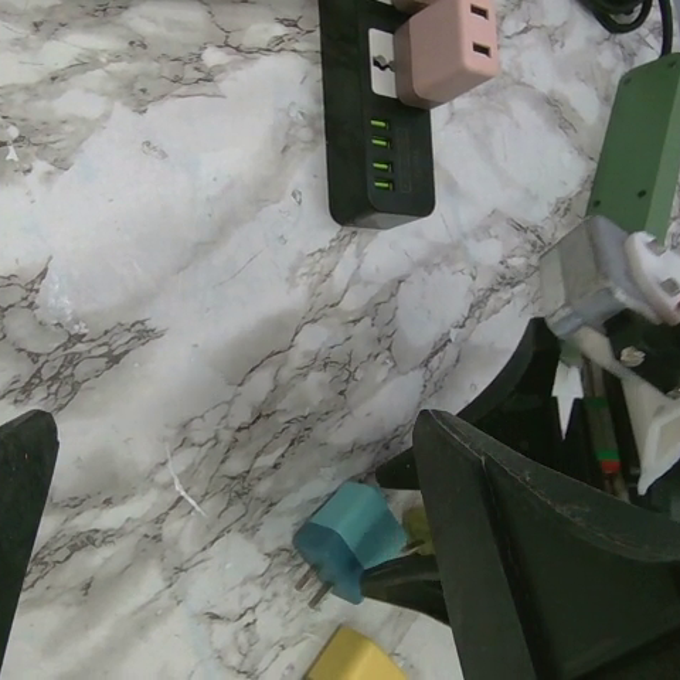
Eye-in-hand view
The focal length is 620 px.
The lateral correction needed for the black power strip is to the right.
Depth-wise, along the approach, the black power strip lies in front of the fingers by 20.2 centimetres.
